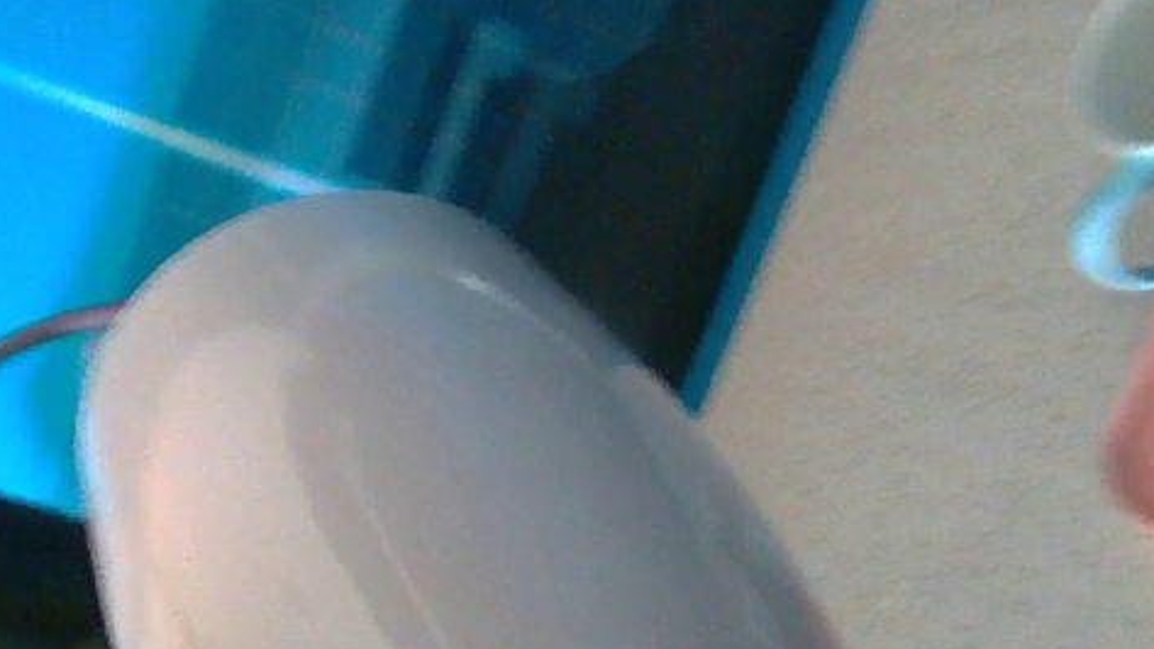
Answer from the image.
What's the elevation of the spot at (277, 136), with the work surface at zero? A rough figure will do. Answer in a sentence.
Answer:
Measured up from the work surface, the spot at (277, 136) is at 13 inches.
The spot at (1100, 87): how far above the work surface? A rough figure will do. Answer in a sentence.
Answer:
Relative to the work surface, the height of the spot at (1100, 87) is 4 inches.
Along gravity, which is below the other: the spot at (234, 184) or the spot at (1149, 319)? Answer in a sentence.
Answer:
The one that's lower is the spot at (1149, 319).
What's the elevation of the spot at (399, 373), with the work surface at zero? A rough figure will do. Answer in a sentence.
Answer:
Measured up from the work surface, the spot at (399, 373) is at 12 inches.
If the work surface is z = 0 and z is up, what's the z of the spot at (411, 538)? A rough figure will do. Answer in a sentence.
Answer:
Relative to the work surface, the height of the spot at (411, 538) is 12 inches.
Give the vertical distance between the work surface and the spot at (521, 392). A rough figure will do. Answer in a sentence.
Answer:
The spot at (521, 392) is 12 inches above the work surface.
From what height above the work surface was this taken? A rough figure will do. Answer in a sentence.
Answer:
The camera is 13 inches above the work surface.
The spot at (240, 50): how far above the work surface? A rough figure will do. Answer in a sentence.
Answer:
Measured up from the work surface, the spot at (240, 50) is at 15 inches.
